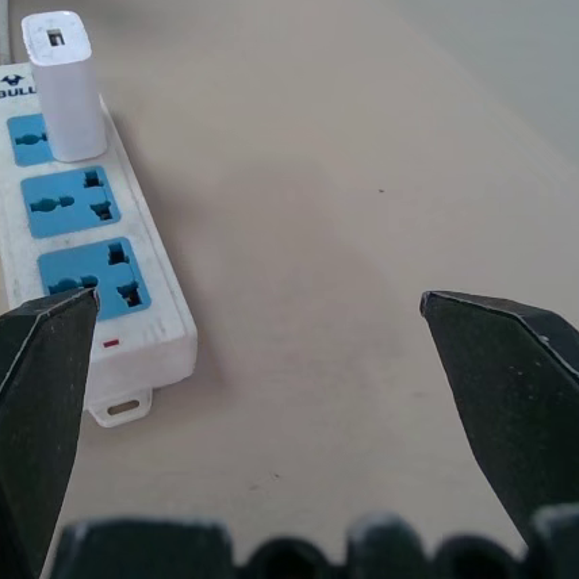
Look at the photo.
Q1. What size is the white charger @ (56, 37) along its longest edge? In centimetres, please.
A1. Maybe 5.9 centimetres.

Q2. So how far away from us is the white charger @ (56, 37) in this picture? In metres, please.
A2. 0.204 metres.

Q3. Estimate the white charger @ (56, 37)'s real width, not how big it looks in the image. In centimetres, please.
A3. Around 2.3 centimetres, I'd say.

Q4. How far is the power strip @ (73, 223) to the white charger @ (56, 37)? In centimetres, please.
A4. Estimated: 7.2 centimetres.

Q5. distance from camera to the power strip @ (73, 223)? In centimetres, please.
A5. 20.5 centimetres, roughly.

